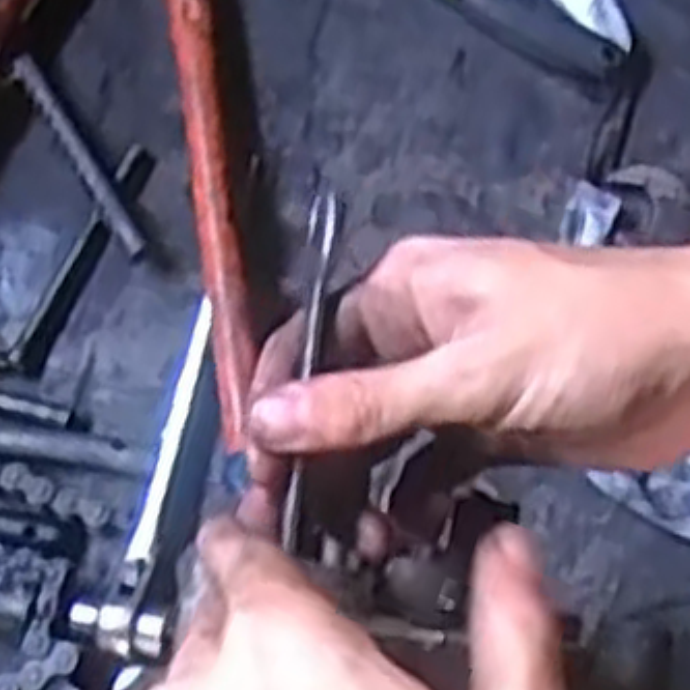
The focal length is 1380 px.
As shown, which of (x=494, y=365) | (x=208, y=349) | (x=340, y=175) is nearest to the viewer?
(x=494, y=365)

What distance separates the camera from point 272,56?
0.781m

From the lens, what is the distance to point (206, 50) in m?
0.758

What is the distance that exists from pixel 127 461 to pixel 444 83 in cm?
27.3

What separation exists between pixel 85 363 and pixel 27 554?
0.112m

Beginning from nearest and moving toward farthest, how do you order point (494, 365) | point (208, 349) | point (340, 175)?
1. point (494, 365)
2. point (208, 349)
3. point (340, 175)

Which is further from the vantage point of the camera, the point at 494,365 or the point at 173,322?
the point at 173,322

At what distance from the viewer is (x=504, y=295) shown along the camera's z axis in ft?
1.210

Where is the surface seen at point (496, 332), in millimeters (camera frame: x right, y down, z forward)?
(40, -3, 362)

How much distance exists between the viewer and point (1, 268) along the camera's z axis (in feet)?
2.506

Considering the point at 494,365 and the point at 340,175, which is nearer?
the point at 494,365

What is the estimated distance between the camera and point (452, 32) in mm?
774

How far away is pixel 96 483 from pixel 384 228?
202mm

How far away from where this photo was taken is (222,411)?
0.686 metres

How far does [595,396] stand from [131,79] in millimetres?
510

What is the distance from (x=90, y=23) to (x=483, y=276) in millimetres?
486

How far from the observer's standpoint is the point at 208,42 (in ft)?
2.490

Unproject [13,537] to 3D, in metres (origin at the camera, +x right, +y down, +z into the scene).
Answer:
(-0.163, 0.094, 0.697)

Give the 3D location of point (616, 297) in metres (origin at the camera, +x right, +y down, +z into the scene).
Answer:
(0.071, -0.013, 0.359)

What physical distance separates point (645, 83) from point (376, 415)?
442mm

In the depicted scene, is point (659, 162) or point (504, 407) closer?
point (504, 407)

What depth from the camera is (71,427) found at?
2.376 ft

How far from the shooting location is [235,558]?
335 millimetres
